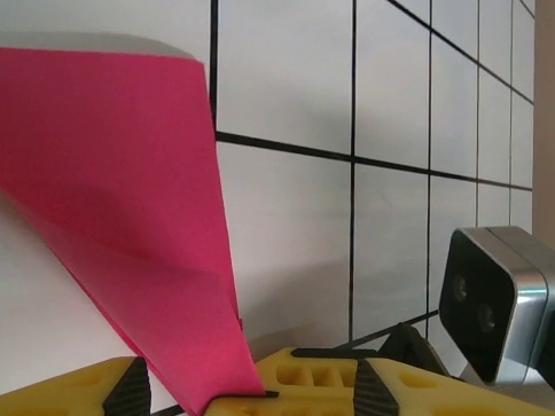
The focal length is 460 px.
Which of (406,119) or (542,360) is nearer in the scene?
(542,360)

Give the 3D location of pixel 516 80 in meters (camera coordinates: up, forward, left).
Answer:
(0.133, 0.490, -0.249)

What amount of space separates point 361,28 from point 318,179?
0.094 m

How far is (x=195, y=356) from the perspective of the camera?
0.472 feet

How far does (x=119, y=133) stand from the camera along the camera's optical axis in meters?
0.140

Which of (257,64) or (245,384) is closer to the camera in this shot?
(245,384)

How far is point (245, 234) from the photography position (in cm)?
18.5

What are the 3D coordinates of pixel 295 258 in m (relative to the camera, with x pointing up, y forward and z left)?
(-0.023, 0.210, -0.008)

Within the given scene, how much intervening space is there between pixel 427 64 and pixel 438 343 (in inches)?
7.80

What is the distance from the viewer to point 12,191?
0.379 feet

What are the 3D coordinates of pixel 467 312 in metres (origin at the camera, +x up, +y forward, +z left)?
(-0.037, 0.163, -0.066)

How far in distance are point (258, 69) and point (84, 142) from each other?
8.6 centimetres

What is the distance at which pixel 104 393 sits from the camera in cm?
7.1

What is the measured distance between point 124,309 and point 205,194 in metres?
0.053

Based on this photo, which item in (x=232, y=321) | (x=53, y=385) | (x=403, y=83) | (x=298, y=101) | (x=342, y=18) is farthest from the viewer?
(x=403, y=83)

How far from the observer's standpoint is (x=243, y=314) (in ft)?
0.604

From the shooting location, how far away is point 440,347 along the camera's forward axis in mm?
340

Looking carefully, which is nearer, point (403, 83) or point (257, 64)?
point (257, 64)

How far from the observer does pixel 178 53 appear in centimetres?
15.9

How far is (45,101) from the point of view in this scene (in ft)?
0.403

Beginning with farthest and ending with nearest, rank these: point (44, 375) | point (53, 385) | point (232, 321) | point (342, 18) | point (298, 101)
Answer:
point (342, 18) → point (298, 101) → point (232, 321) → point (44, 375) → point (53, 385)

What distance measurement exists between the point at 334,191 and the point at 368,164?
0.125 feet

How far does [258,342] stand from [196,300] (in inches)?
2.34
